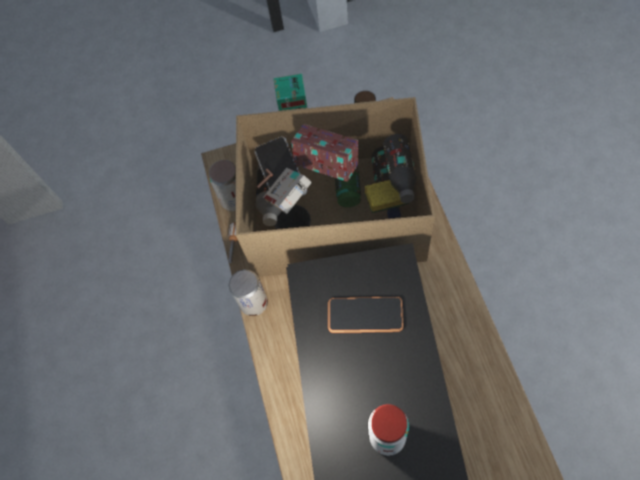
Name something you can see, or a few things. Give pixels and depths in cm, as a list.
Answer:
- sponge (382, 196): 135.8 cm
- box (325, 152): 130.3 cm

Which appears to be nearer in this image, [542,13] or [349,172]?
[349,172]

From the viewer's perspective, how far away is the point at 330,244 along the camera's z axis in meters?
1.312

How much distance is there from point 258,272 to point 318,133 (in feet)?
1.136

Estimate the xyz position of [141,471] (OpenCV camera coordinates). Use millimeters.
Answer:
(-631, 818, 2183)

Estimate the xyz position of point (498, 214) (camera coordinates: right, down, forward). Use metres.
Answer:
(0.723, -0.103, 2.502)

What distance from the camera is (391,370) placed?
1153 mm

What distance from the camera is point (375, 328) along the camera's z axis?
1182mm

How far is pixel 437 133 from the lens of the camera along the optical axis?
2.697 m

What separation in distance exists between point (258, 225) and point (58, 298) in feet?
4.542

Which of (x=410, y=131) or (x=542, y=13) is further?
(x=542, y=13)

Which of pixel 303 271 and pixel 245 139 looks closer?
pixel 303 271

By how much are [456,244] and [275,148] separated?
0.474m

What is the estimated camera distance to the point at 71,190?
8.955 ft

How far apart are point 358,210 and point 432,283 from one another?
253mm

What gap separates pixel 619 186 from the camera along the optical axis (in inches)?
98.85

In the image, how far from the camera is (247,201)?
1.403 meters

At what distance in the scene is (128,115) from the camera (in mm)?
2886
